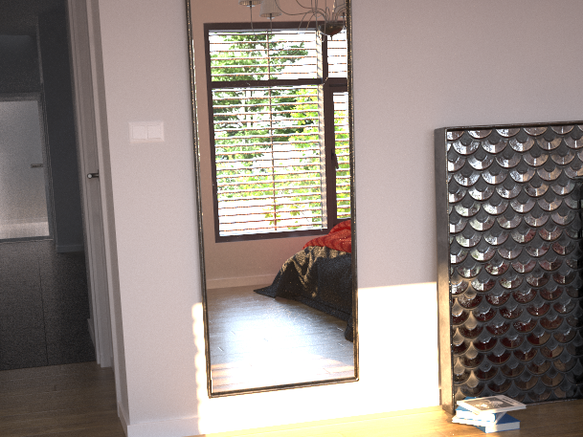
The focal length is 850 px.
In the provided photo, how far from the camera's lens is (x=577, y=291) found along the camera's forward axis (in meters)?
3.90

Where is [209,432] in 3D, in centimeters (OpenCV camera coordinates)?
(-35, 92, 355)

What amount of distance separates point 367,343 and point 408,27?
135cm

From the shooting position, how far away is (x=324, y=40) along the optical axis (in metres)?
3.58

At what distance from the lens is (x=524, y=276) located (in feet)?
12.5

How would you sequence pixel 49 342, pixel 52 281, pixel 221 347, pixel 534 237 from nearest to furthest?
pixel 221 347 → pixel 534 237 → pixel 49 342 → pixel 52 281

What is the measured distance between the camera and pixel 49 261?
32.0 ft

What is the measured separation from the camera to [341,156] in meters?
3.64

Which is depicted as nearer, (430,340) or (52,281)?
(430,340)

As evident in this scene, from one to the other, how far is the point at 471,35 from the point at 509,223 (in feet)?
2.68

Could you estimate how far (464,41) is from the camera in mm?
3781

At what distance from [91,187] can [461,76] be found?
2.07 metres

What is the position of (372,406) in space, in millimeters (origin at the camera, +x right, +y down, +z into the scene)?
(365, 843, 3767)

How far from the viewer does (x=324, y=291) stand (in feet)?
12.0

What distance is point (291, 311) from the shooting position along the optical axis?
3.62 meters

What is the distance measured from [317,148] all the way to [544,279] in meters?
1.18

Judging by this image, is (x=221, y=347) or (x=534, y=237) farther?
(x=534, y=237)

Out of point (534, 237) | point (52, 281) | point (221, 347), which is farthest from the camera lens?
point (52, 281)

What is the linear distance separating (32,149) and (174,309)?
30.9 feet

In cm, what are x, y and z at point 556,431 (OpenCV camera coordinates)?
(108, 87, 347)

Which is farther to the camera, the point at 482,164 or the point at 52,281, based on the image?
the point at 52,281

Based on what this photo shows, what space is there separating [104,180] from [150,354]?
2.62 ft

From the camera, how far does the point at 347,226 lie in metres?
3.67
